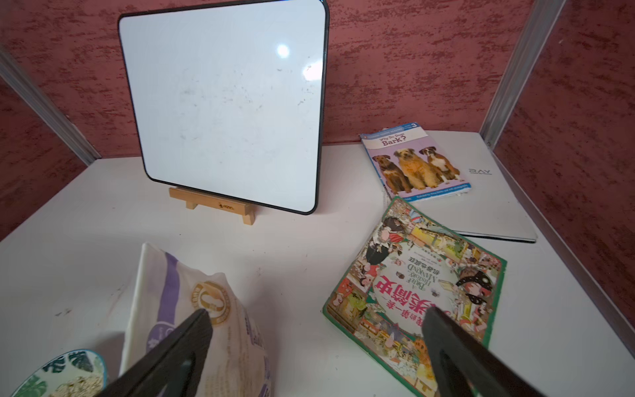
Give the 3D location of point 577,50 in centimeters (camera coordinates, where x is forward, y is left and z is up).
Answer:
(37.4, -44.5, 22.7)

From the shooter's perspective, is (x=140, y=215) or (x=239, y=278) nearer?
(x=239, y=278)

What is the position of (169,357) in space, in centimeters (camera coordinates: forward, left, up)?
(6.9, 4.5, -4.7)

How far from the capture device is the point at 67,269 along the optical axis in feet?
1.408

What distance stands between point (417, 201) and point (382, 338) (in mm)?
232

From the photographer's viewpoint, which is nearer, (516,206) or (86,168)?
(516,206)

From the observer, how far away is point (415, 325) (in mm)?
297

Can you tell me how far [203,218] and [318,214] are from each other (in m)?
0.250

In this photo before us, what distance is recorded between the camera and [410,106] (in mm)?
561

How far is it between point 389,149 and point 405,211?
7.25 inches

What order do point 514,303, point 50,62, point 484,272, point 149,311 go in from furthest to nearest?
point 50,62 → point 484,272 → point 514,303 → point 149,311

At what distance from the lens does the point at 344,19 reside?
1.487ft

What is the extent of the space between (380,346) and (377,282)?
0.077m

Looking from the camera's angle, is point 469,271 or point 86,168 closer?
point 469,271

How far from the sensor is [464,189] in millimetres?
414

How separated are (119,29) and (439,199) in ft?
2.206

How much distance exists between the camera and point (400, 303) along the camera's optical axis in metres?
0.315

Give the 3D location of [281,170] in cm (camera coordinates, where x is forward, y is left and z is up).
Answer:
(37.9, 5.4, 3.9)

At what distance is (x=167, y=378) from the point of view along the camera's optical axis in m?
0.068

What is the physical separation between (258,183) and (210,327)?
32.2 cm

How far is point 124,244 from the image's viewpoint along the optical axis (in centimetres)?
45.6

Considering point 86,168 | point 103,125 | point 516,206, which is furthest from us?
point 86,168

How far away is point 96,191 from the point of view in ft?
1.940
